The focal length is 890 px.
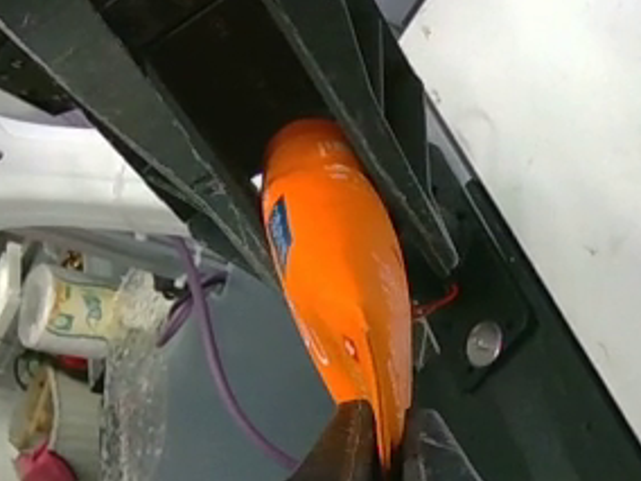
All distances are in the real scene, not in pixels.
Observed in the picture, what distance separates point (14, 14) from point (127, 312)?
2.948 ft

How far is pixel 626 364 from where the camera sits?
0.453 meters

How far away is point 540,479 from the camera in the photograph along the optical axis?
1.554 ft

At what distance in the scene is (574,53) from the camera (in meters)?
0.564

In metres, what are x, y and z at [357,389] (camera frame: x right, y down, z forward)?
(0.006, 0.025, 0.145)

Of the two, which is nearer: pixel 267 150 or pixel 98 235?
pixel 267 150

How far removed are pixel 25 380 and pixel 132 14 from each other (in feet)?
9.528

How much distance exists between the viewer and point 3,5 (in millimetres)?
205

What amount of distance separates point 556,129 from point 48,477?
7.917ft

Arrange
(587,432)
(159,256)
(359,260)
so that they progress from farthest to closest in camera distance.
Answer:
(159,256), (587,432), (359,260)

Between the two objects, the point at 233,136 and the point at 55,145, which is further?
the point at 55,145

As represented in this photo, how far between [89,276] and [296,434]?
1.737 feet

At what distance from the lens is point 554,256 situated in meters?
0.523

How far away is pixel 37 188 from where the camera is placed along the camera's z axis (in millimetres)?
536

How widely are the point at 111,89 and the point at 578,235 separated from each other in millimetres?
363

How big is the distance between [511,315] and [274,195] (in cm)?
36.2

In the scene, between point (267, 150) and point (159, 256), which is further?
point (159, 256)

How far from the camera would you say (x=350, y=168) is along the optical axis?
0.648 feet

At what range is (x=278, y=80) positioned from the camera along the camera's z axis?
215 millimetres

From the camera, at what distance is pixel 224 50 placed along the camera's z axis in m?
0.214

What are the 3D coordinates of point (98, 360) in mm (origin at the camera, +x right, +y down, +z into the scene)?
(-296, 163, 1217)

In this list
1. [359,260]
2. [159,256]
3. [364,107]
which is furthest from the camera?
[159,256]

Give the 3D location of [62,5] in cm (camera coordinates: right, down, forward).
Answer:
(-5.6, -5.1, 20.5)
